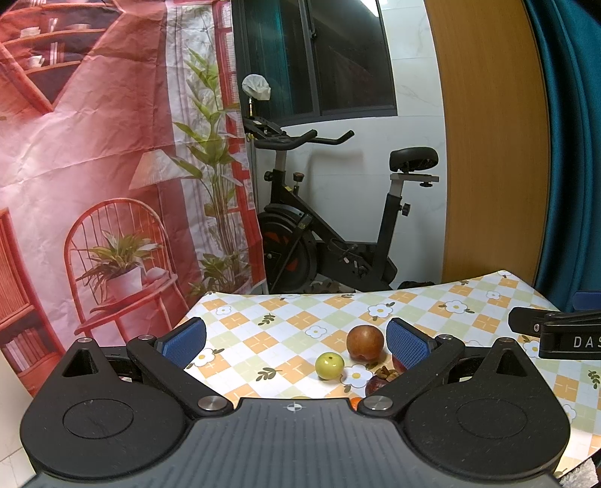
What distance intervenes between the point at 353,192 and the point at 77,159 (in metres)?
1.25

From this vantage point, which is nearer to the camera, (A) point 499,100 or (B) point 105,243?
(A) point 499,100

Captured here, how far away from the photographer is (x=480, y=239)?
659mm

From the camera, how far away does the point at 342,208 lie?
1500 mm

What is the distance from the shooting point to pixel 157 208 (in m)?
0.89

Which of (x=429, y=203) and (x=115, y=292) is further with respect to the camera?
(x=429, y=203)

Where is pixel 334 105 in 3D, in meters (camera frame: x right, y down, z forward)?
(0.223, -0.841, 1.425)

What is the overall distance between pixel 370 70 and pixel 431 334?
1.34 m

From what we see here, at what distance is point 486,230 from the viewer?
64.2 cm

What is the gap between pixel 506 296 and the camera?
0.53m

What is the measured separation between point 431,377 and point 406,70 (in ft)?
4.61

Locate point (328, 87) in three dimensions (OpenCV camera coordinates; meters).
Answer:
(0.186, -0.951, 1.397)

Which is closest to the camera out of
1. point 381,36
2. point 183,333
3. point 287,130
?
point 183,333

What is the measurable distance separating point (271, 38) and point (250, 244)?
4.746 feet

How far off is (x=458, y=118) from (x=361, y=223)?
91.7 centimetres

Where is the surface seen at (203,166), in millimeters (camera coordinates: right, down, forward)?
(-364, -344, 1032)

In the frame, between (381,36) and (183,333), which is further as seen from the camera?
(381,36)

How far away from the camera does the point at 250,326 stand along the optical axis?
0.59 metres

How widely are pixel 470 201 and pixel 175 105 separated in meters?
1.03

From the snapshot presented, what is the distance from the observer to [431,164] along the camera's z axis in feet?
3.00

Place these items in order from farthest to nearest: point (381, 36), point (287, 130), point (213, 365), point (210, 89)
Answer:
point (287, 130) → point (381, 36) → point (210, 89) → point (213, 365)

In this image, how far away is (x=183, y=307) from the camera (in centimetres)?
102.7

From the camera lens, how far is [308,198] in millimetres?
1592
